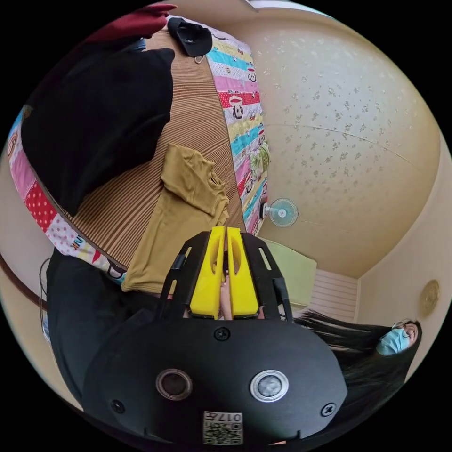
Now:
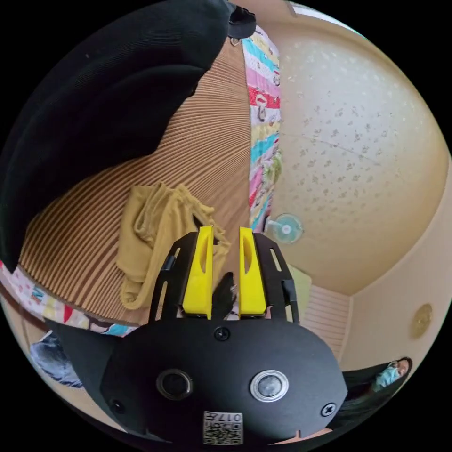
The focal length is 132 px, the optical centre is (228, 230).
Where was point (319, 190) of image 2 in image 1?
[309, 173]
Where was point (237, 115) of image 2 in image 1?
[211, 120]
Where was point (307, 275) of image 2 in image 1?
[309, 258]
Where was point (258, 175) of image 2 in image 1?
[245, 165]
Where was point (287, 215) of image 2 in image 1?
[283, 199]
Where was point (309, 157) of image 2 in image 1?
[294, 142]
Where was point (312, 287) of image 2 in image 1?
[317, 271]
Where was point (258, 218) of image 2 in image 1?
[253, 204]
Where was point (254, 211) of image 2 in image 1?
[245, 197]
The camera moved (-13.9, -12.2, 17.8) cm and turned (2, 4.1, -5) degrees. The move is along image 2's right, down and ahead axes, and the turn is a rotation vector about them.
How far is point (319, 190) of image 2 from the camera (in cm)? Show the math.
In image 1: (309, 173)
Lens distortion: too large to triangulate
Depth ≈ 155.4 cm
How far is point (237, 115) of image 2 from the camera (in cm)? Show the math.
In image 1: (211, 120)
Lens distortion: too large to triangulate
Depth ≈ 50.0 cm
